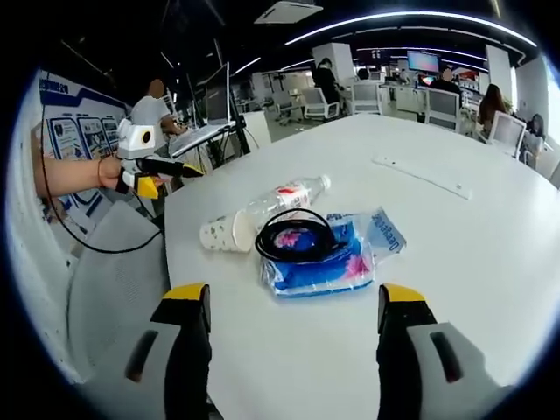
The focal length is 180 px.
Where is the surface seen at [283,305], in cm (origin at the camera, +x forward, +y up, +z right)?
(21.5, -13.3, -0.7)

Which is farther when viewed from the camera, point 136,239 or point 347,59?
point 347,59

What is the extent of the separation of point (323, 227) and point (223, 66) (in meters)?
0.69

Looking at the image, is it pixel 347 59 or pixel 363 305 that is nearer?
pixel 363 305

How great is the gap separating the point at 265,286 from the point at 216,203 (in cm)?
29.5

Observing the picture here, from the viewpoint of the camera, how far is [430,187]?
0.33m

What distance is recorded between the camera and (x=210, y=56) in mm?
3425

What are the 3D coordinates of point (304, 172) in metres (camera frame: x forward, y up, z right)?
(0.493, 0.084, 0.039)

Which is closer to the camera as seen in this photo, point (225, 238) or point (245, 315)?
point (245, 315)

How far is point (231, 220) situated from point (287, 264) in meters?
0.11

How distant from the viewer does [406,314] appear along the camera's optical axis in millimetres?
63

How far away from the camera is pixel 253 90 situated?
184.89 inches

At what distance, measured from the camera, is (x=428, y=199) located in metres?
0.30

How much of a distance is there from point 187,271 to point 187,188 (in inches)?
15.79

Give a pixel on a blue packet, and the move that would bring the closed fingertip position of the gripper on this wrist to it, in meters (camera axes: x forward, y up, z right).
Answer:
(329, 254), offset (0.100, -0.009, 0.040)

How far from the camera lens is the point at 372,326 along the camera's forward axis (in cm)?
16.4

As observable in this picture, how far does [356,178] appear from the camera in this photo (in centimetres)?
41.9

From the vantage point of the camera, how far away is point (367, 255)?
20.9cm

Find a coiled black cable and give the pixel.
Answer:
(297, 236)
